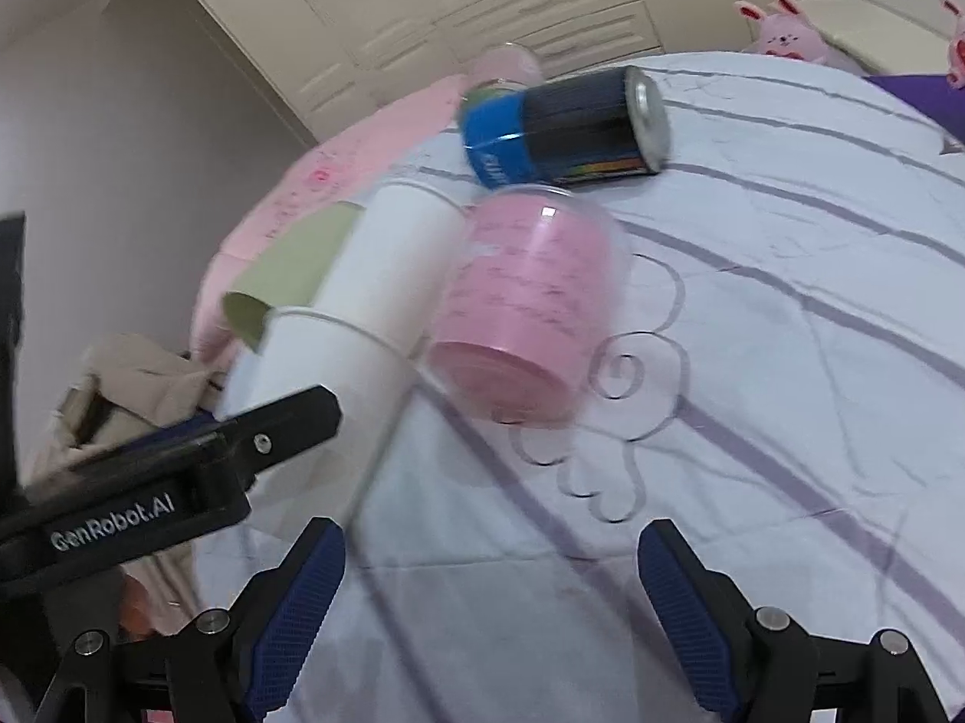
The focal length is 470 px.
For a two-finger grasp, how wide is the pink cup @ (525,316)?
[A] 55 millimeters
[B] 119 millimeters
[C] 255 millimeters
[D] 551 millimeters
[A] 55 millimeters
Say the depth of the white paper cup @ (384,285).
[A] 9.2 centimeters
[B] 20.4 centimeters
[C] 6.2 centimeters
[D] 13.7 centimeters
[B] 20.4 centimeters
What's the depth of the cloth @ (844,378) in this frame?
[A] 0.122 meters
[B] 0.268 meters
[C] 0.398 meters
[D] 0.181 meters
[A] 0.122 meters
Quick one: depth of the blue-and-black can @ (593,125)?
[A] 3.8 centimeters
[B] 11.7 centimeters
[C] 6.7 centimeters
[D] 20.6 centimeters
[D] 20.6 centimeters
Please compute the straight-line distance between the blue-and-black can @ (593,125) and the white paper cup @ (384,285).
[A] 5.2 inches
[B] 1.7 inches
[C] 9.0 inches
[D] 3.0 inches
[A] 5.2 inches
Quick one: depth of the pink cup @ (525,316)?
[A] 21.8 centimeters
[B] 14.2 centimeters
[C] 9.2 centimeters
[B] 14.2 centimeters
